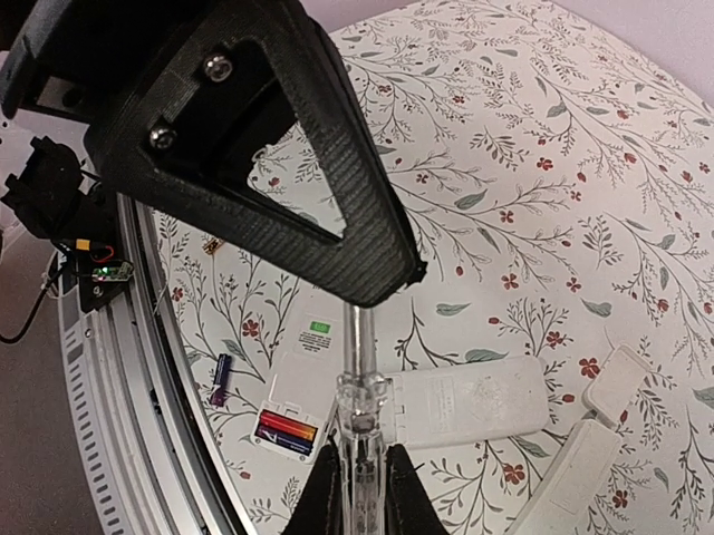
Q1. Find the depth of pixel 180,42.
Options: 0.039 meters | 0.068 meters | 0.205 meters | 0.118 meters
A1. 0.068 meters

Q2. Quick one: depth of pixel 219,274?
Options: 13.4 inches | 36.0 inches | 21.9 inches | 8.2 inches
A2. 13.4 inches

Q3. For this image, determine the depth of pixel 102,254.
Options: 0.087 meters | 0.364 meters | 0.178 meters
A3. 0.364 meters

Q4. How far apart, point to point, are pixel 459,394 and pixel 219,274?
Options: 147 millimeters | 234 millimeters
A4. 234 millimeters

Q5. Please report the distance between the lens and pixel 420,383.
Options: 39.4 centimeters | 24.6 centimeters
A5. 24.6 centimeters

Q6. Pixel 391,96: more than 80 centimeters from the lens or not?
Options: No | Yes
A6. No

